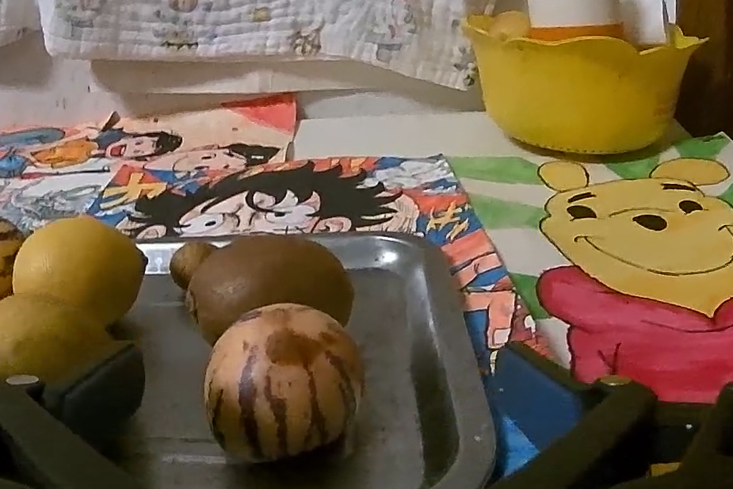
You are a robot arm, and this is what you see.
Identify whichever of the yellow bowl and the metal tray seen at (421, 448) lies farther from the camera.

yellow bowl

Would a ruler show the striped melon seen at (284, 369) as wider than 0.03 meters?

Yes.

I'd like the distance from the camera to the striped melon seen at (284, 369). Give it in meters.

0.163

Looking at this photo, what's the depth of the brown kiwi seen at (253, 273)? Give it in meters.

0.217

